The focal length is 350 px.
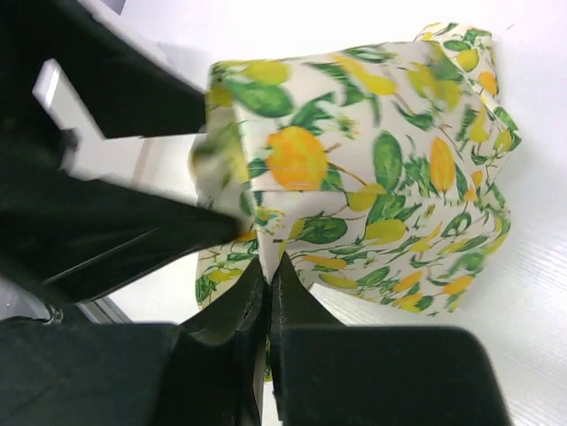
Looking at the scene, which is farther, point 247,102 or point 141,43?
point 141,43

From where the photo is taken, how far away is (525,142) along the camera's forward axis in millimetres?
302

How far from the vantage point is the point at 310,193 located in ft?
0.424

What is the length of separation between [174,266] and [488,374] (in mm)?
493

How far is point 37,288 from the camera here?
13.9 centimetres

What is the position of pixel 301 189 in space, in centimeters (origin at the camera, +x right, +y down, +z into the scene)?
(0.6, -0.9, 12.8)

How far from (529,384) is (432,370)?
32.9 centimetres

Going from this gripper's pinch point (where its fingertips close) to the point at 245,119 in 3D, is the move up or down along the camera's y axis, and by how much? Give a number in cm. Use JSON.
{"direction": "up", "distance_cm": 5.5}

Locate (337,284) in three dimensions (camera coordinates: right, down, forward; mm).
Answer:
(29, 38, 193)

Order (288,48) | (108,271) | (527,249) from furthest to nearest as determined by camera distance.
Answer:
(288,48)
(527,249)
(108,271)

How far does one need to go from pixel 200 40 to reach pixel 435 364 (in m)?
0.591

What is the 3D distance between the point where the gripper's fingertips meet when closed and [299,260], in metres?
0.014

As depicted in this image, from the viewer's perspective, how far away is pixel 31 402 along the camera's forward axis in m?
0.030

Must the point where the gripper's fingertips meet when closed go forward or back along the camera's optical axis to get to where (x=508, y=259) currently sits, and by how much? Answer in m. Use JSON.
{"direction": "forward", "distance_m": 0.146}

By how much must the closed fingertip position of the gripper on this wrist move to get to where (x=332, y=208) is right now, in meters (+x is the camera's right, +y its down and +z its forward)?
(0.024, -0.022, -0.012)

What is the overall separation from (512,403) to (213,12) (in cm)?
59.7

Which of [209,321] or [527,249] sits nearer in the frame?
[209,321]

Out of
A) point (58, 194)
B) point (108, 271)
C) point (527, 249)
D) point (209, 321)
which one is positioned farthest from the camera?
point (527, 249)

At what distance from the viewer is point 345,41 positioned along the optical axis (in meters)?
0.406

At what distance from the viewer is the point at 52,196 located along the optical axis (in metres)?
0.117

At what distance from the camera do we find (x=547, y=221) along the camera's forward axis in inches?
11.25

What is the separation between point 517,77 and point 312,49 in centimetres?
22.6

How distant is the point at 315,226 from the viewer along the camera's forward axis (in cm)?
13.9

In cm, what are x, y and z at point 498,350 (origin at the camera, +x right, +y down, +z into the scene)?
(17.8, 11.2, 29.0)

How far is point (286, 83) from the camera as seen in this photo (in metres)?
0.142

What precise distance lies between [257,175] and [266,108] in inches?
1.13

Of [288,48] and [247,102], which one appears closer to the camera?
[247,102]
